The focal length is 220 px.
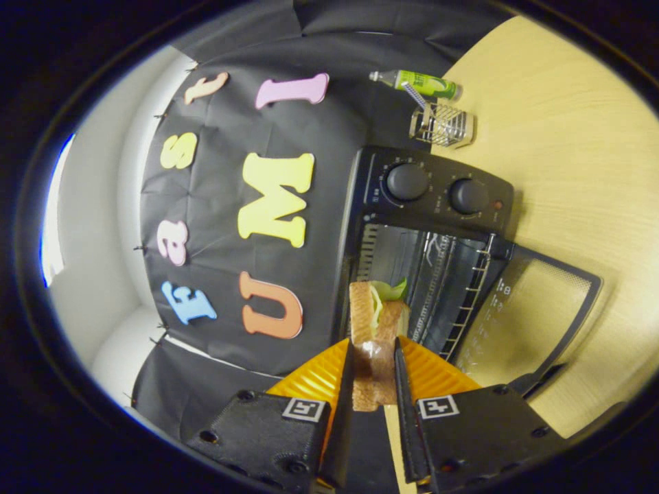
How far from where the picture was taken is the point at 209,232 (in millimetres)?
901

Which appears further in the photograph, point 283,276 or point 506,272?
point 283,276

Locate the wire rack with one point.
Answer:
(465, 294)

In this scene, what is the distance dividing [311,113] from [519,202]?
72.5cm

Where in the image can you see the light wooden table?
(588, 171)

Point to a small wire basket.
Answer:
[443,125]

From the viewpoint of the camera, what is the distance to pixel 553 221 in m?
0.117

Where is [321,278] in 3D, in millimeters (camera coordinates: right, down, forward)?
(-30, 124, 782)

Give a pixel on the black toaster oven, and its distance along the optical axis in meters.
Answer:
(437,199), 0.151 meters

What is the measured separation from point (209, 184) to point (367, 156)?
3.067 feet

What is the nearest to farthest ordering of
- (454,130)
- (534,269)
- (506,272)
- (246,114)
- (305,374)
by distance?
1. (305,374)
2. (534,269)
3. (506,272)
4. (454,130)
5. (246,114)

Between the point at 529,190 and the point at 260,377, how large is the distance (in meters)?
1.215

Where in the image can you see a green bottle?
[419, 83]

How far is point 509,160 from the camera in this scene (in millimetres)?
182

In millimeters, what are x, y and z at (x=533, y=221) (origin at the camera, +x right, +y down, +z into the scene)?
(188, -31, 145)

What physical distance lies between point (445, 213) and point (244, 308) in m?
0.959

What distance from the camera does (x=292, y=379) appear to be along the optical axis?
8.6 cm

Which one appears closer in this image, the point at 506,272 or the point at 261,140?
the point at 506,272

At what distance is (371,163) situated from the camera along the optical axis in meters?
0.152

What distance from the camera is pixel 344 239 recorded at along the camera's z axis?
17.1 cm

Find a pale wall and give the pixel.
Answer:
(94, 239)

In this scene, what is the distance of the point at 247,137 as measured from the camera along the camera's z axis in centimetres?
75.8

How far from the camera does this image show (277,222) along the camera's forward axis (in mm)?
801
